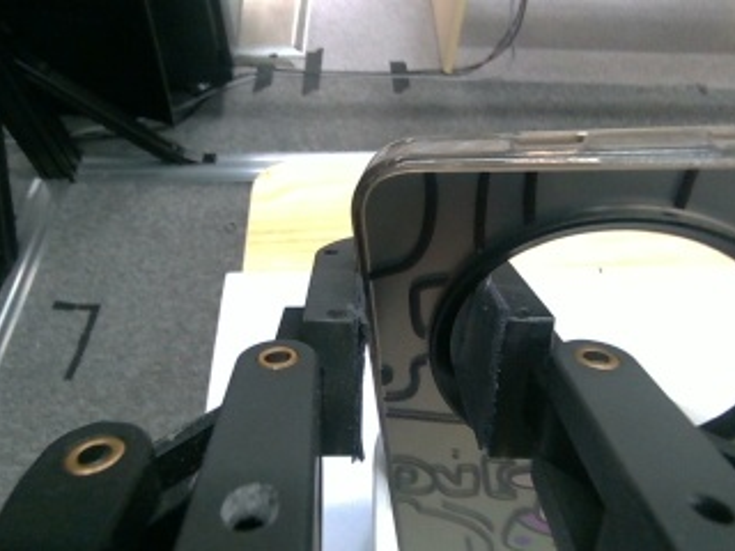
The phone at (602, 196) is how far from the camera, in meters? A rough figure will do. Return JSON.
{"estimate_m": 0.08}
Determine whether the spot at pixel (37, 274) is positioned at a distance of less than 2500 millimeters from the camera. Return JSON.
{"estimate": true}
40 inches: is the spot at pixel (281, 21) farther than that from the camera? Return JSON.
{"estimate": true}
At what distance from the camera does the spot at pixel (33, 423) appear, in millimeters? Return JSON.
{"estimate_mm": 882}
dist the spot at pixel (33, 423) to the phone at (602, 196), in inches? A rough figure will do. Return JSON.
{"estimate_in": 42}
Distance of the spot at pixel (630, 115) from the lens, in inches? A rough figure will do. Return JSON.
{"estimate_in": 56}
